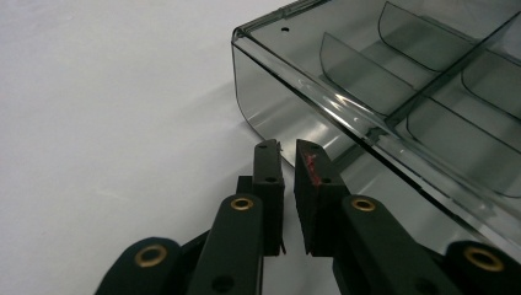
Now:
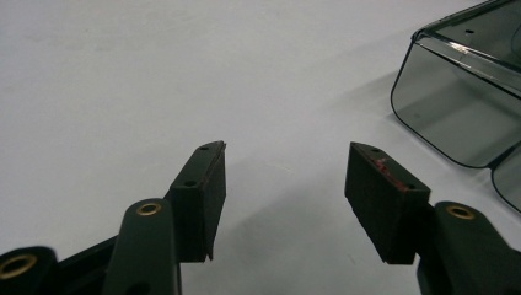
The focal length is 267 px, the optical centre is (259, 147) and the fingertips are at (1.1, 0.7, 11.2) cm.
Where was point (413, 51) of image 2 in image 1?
[236, 53]
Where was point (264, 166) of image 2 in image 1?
[94, 197]
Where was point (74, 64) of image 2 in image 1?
out of view
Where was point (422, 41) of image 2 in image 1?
[239, 42]
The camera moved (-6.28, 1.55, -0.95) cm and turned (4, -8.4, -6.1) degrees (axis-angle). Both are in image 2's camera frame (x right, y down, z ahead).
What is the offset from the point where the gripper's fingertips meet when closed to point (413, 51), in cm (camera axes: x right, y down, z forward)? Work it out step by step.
Same point in image 1: (236, 53)
Lens distortion: small
Without the rotation = (236, 53) rotated by (-4, 8.4, 6.1) degrees = (284, 74)
Disparity in x = 284 - 413 = -129 px
Pixels from centre = 284 - 259 = 25 px
Depth = (focal length * move right - pixels from centre * move ahead) / disparity = (267 * (-6.28) - 25 * (-0.95)) / (-129) = (-1676.76 - (-23.75)) / (-129) = -1653.01 / (-129) = 12.8 cm
Right of the camera = (x - centre x) * depth / focal length = (413 - 259) * 12.8 / 267 = 7.4 cm
Down from the camera = (y - centre y) * depth / focal length = (51 - 147) * 12.8 / 267 = -4.6 cm
Offset = (right, down, depth) - fingertips = (7.4, -4.6, 12.8) - (1.1, 0.7, 11.2) = (6.3, -5.3, 1.6) cm
Between the fingers? no
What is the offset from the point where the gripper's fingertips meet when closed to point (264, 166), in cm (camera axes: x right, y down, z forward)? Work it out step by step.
Same point in image 1: (94, 197)
Lens distortion: small
Without the rotation = (94, 197) rotated by (-4, 8.4, 6.1) degrees = (137, 197)
Disparity in x = 137 - 264 = -127 px
Pixels from centre = 137 - 259 = -122 px
Depth = (focal length * move right - pixels from centre * move ahead) / disparity = (267 * (-6.28) - (-122) * (-0.95)) / (-127) = (-1676.76 - 115.9) / (-127) = -1792.66 / (-127) = 14.1 cm
Right of the camera = (x - centre x) * depth / focal length = (264 - 259) * 14.1 / 267 = 0.3 cm
Down from the camera = (y - centre y) * depth / focal length = (166 - 147) * 14.1 / 267 = 1.0 cm
Offset = (right, down, depth) - fingertips = (0.3, 1.0, 14.1) - (1.1, 0.7, 11.2) = (-0.8, 0.3, 2.9) cm
Between the fingers? no
